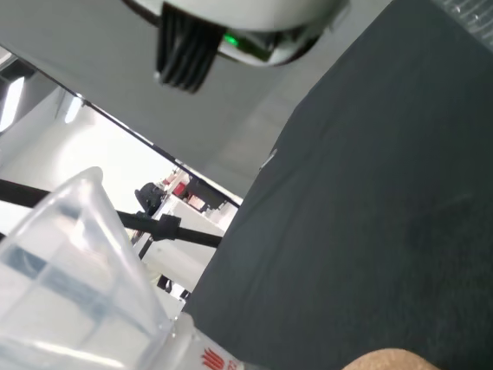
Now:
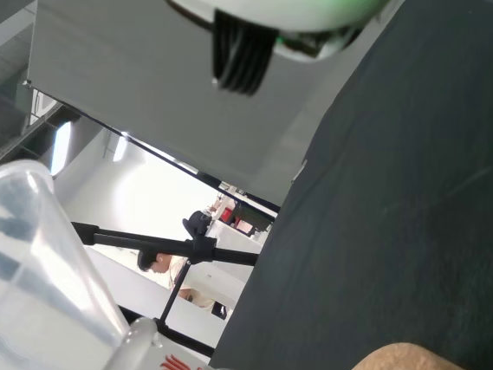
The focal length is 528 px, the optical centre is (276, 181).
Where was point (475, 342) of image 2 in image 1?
[452, 351]
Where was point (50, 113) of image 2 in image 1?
[3, 66]
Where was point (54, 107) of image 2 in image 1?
[8, 59]
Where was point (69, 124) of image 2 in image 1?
[23, 79]
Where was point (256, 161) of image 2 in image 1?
[218, 141]
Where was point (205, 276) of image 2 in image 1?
[155, 250]
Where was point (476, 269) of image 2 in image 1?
[455, 285]
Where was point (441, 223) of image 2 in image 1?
[421, 238]
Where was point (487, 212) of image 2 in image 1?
[467, 234]
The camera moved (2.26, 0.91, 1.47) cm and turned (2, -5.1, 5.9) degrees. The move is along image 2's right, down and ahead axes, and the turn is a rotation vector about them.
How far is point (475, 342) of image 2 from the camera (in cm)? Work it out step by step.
Match in image 1: (452, 351)
Lens distortion: small
With the camera's turn undone = (452, 351) rotated by (-2, 5.1, -5.9) degrees = (527, 356)
Shift in x = 527 - 475 = 52 px
Pixels from centre = 527 - 276 = 251 px
Depth = (focal length × move right - pixels from centre × move ahead) / shift = (528 × 2.26 - 251 × 1.47) / 52 = (1193.28 - 368.97) / 52 = 824.31 / 52 = 15.9 cm
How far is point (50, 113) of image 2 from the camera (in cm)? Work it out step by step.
Match in image 1: (3, 66)
Lens distortion: small
With the camera's turn undone = (3, 66) rotated by (-2, 5.1, -5.9) degrees = (53, 114)
Shift in x = 53 - 50 = 3 px, too small to triangulate
Estimated depth ≈ 534.4 cm
